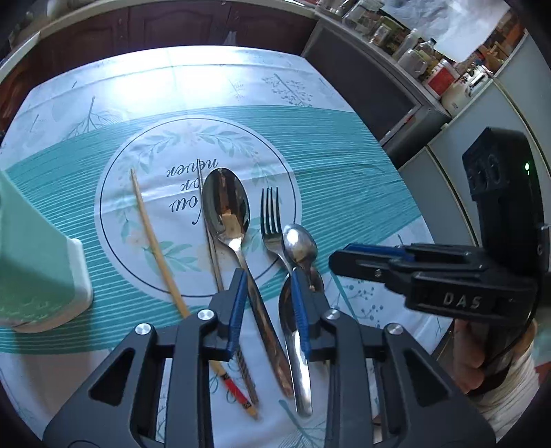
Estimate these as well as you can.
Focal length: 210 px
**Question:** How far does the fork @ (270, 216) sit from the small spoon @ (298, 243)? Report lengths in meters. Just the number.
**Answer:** 0.046

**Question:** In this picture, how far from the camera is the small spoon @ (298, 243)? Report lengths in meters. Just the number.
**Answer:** 0.198

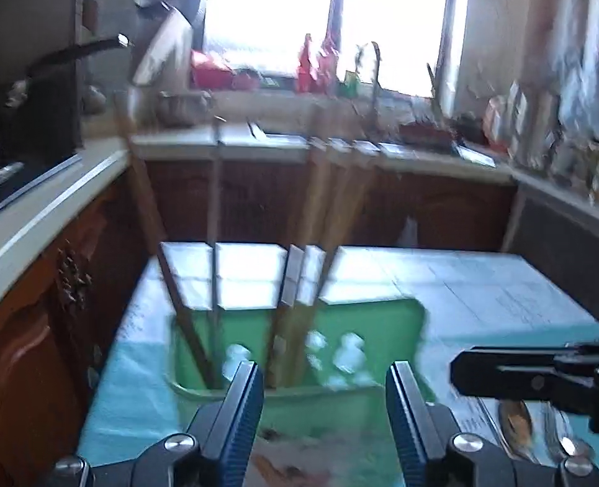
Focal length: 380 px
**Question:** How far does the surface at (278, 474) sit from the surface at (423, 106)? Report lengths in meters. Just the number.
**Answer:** 1.841

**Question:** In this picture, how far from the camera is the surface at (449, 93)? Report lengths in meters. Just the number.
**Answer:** 1.735

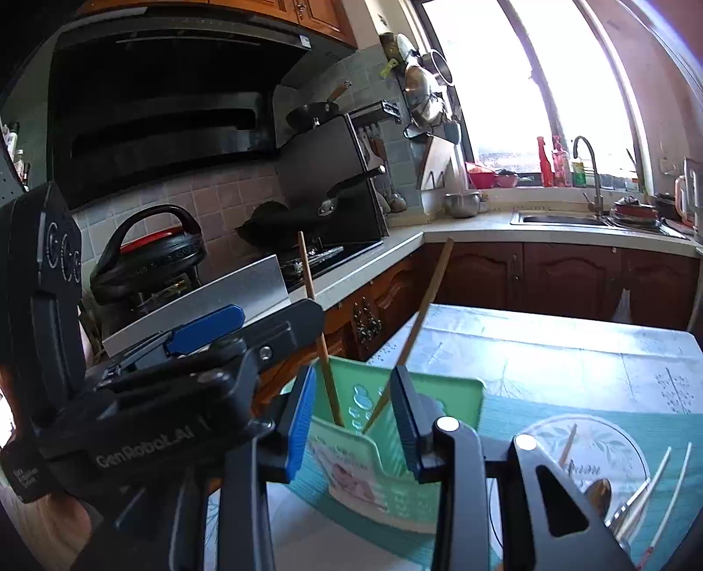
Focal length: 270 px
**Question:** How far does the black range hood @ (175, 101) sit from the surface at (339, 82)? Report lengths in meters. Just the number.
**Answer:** 0.764

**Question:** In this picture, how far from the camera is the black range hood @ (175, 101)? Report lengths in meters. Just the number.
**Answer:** 0.615

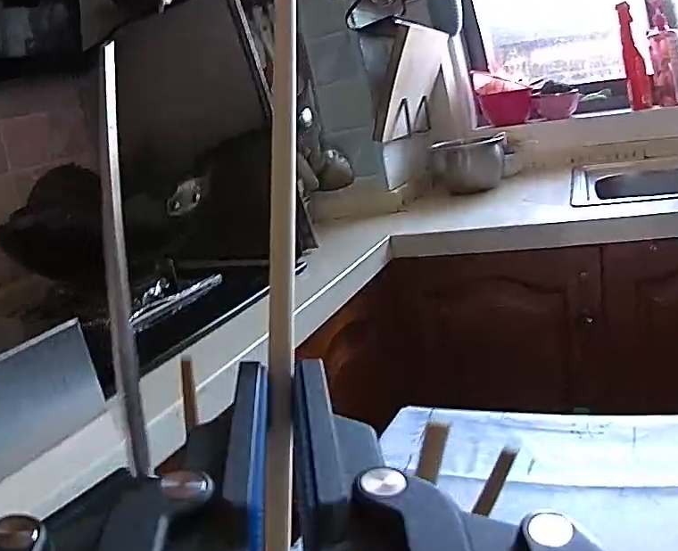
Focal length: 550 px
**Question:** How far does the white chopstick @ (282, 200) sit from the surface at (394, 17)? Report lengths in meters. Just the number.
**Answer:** 1.032

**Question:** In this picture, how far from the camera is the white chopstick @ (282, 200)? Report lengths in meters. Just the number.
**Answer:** 0.140

